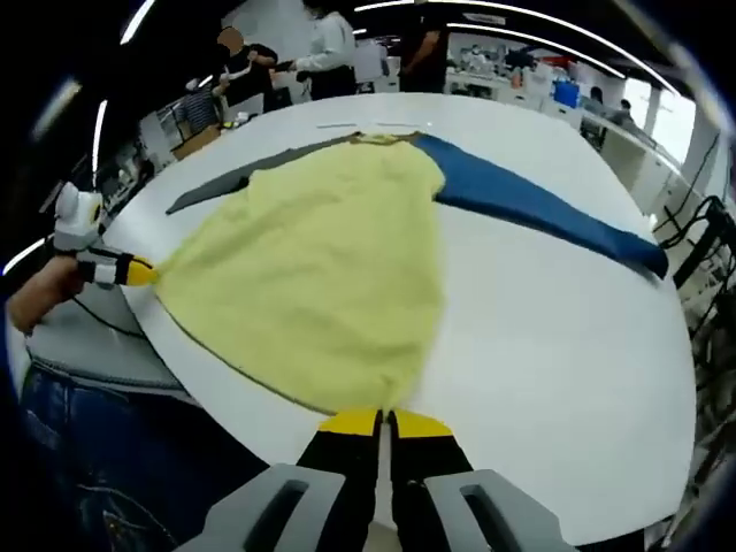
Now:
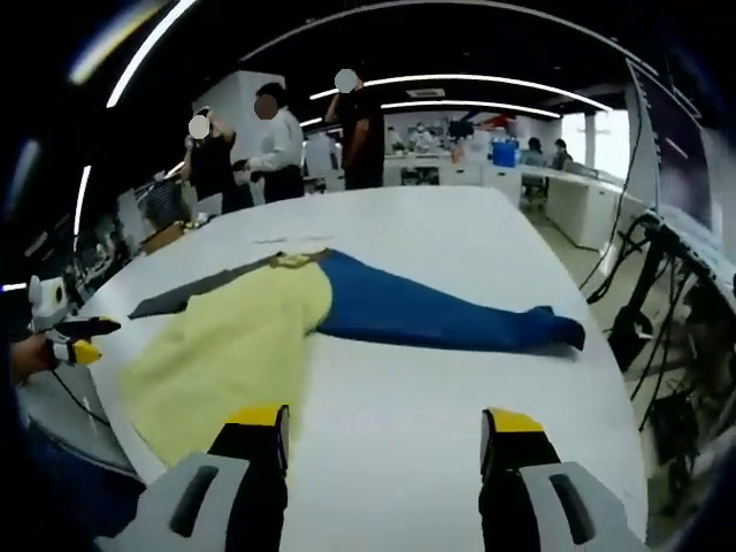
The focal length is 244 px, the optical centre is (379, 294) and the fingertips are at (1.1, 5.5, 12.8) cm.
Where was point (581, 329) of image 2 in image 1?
[666, 261]
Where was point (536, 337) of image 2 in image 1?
[632, 254]
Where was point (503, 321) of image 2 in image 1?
[607, 232]
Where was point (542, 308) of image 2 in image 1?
[632, 234]
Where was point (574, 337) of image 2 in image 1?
[660, 265]
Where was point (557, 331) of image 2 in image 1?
[648, 255]
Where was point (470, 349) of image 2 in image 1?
[584, 247]
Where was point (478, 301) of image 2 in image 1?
[581, 210]
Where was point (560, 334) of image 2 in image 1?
[650, 258]
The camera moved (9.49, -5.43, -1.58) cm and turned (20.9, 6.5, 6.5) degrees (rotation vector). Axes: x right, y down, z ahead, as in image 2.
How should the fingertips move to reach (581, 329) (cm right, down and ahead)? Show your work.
Match in image 1: (666, 261)
Lens distortion: too large to triangulate
Depth by eye ≈ 18.5 cm
Right of the camera ≈ 20.7 cm
Down from the camera ≈ 3.6 cm
Offset = (right, down, depth) - fingertips = (20.7, 3.6, 18.5) - (1.1, 5.5, 12.8) = (19.6, -1.9, 5.7) cm
Would closing now pinch that exact spot? no
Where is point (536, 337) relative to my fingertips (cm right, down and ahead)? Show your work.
Match in image 1: (632, 254)
Lens distortion: too large to triangulate
Depth by eye ≈ 21.6 cm
Right of the camera ≈ 16.4 cm
Down from the camera ≈ 4.5 cm
Offset = (right, down, depth) - fingertips = (16.4, 4.5, 21.6) - (1.1, 5.5, 12.8) = (15.3, -1.0, 8.8) cm
Would closing now pinch that exact spot? no
